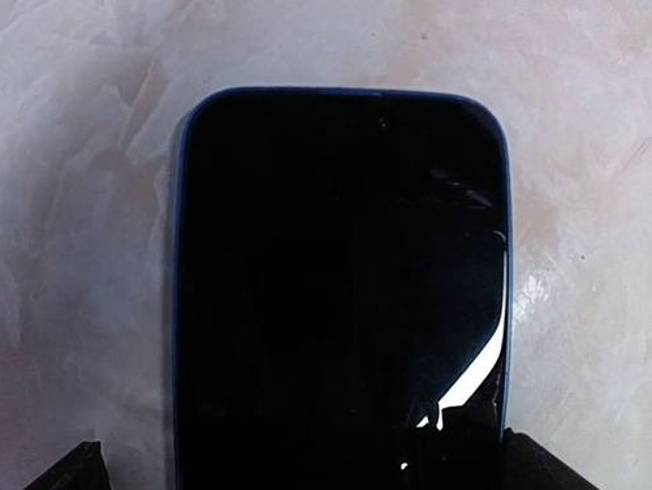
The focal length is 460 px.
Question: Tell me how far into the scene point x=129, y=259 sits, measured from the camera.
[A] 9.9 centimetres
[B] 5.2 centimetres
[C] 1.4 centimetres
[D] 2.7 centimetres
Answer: A

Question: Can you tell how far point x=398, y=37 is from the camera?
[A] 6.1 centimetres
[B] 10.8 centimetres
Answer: B

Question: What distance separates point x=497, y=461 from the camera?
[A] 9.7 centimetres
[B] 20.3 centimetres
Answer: A

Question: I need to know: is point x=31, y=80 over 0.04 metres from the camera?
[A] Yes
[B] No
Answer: A

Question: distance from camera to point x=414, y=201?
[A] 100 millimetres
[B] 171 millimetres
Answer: A

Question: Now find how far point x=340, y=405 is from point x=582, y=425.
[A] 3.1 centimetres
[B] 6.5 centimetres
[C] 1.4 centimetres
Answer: B

